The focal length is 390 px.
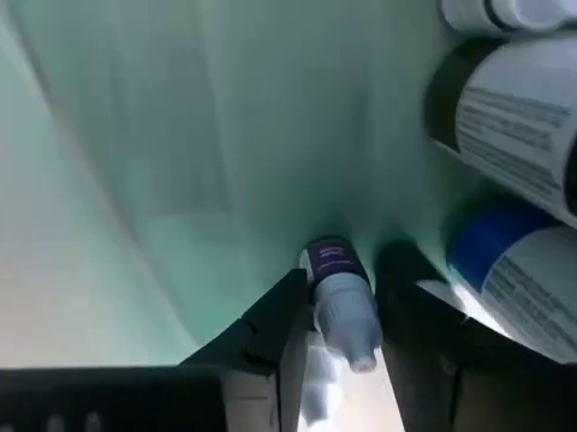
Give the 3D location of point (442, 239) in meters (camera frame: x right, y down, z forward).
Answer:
(0.053, 0.008, 0.131)

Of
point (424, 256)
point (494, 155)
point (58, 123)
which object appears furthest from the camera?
point (424, 256)

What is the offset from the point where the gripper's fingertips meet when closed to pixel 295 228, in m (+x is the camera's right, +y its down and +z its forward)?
(-0.014, -0.015, 0.017)

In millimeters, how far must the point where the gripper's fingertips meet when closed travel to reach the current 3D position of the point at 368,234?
26

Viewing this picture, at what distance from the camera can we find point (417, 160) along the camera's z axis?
11.9 centimetres

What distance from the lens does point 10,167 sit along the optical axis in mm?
111

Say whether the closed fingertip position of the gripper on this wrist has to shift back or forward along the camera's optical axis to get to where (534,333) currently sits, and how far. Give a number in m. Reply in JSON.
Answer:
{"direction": "back", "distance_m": 0.021}

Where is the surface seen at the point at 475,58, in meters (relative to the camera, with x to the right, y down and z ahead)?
(0.046, -0.039, 0.094)

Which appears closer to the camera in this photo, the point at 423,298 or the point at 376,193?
the point at 423,298

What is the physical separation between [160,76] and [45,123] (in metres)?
0.03

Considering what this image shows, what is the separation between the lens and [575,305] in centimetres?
7.8

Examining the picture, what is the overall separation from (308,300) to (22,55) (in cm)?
9.4

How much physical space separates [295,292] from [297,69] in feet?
0.20

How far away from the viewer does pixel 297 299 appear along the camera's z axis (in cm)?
8.5

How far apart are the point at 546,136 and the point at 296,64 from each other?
65 mm

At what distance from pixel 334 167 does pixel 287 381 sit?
67mm

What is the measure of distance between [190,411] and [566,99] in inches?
2.85

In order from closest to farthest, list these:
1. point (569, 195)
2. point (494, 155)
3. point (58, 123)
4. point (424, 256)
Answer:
point (569, 195), point (494, 155), point (58, 123), point (424, 256)

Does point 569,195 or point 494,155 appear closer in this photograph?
point 569,195

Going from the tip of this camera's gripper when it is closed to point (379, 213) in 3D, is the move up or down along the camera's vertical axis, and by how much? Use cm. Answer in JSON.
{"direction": "up", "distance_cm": 2.0}

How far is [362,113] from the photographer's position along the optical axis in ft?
0.37

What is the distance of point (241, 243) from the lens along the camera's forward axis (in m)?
0.13

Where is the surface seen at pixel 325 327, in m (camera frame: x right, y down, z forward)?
(0.009, 0.026, 0.093)

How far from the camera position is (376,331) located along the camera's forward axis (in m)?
0.09

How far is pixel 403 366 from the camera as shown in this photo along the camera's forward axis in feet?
0.27

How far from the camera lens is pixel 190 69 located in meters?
0.10

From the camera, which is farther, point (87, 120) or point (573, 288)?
point (87, 120)
